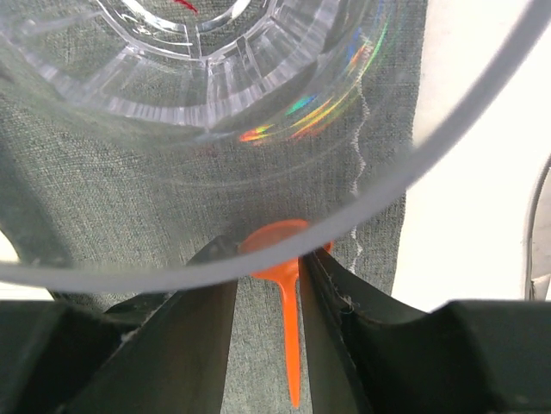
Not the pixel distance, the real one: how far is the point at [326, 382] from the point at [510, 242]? approx. 150 mm
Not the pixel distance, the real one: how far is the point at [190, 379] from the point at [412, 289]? approx. 153 mm
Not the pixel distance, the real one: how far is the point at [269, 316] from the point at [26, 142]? approx. 137 mm
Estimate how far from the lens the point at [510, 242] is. approx. 179 mm
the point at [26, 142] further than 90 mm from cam yes
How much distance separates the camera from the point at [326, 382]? approx. 84 mm
